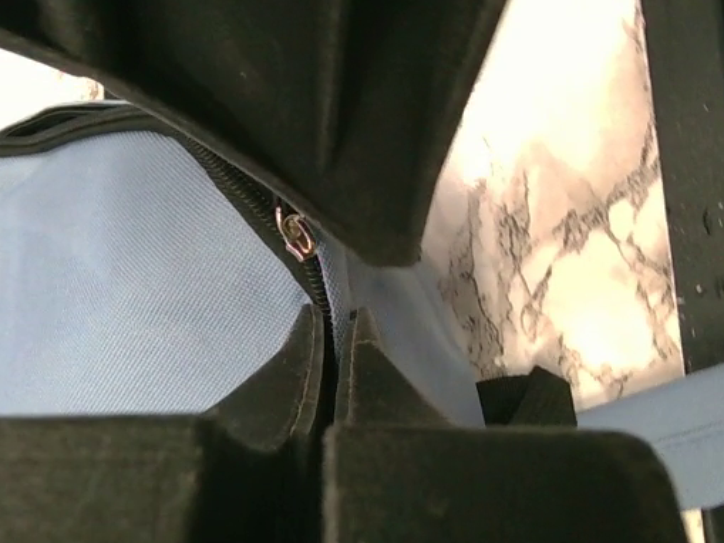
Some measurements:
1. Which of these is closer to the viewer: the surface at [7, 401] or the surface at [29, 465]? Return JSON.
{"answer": "surface at [29, 465]"}
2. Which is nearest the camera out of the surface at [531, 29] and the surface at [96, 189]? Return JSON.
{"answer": "surface at [96, 189]"}
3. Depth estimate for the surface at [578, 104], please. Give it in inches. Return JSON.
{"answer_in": 9.6}
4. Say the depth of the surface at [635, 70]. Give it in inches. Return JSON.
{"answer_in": 9.2}
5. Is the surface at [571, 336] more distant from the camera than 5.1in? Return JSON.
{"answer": true}
